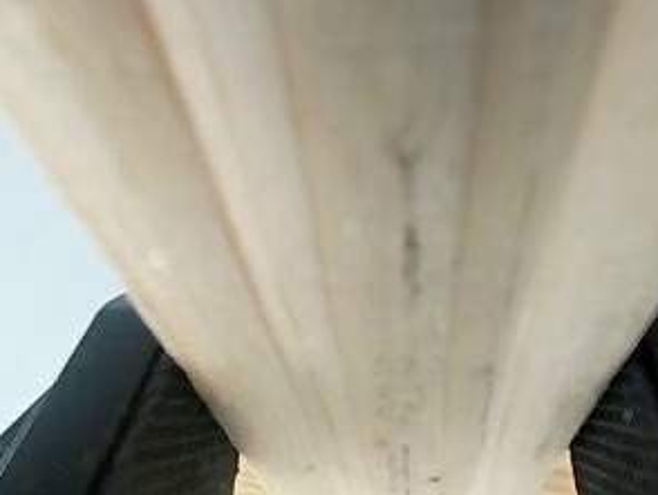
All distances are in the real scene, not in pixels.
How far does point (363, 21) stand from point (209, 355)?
3.8cm

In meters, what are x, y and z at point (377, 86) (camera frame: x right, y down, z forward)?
(0.003, -0.010, 0.040)

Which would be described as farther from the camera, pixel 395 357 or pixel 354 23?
pixel 395 357

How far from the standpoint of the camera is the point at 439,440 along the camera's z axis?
0.07 m

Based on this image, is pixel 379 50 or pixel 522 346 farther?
pixel 522 346

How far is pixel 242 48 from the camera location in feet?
0.13

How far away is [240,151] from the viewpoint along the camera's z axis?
45 millimetres

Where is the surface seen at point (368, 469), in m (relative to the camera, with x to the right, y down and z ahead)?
(0.005, 0.025, 0.077)

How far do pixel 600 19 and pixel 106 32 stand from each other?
0.094 ft

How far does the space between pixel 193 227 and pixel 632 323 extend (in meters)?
0.04

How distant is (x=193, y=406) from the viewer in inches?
2.76

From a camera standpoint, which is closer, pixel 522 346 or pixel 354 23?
pixel 354 23

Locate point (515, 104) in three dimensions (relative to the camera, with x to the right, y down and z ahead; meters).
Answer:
(0.012, -0.009, 0.041)

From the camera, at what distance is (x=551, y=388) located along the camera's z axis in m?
0.07

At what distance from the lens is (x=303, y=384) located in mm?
65

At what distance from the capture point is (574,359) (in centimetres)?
6.2

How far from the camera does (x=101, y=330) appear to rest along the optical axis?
70 millimetres

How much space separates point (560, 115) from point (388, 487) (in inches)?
2.12

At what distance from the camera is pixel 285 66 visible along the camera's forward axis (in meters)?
0.04
